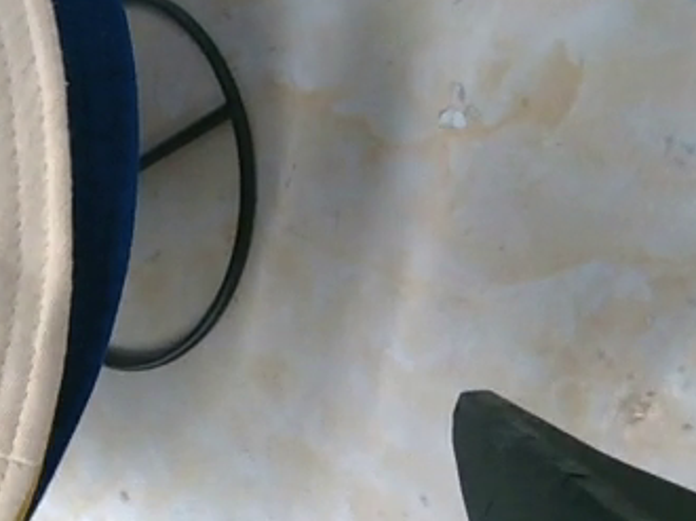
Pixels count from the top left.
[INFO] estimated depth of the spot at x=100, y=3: 7 in.
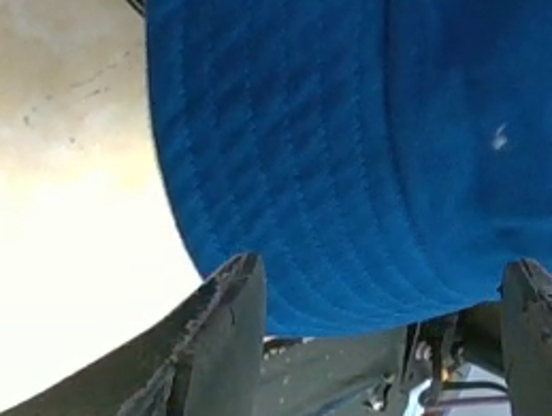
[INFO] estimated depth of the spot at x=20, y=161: 11 in.
